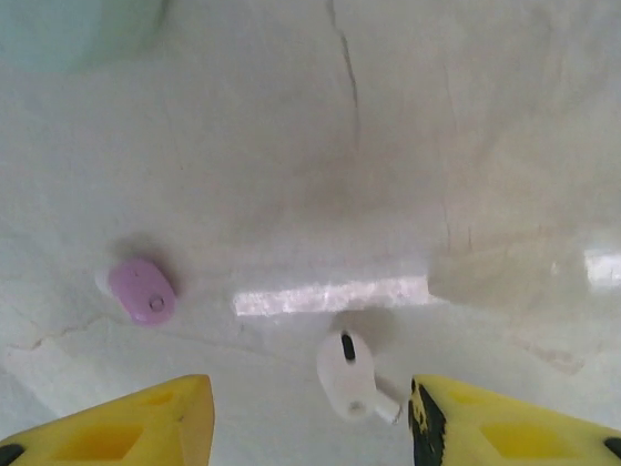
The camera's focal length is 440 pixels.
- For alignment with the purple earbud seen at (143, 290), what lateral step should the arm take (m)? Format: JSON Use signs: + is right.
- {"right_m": -0.048}
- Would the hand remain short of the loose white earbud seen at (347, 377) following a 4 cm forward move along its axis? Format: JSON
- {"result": false}
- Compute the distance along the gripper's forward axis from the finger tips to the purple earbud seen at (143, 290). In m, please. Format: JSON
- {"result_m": 0.038}
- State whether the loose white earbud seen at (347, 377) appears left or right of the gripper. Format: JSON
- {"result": "right"}
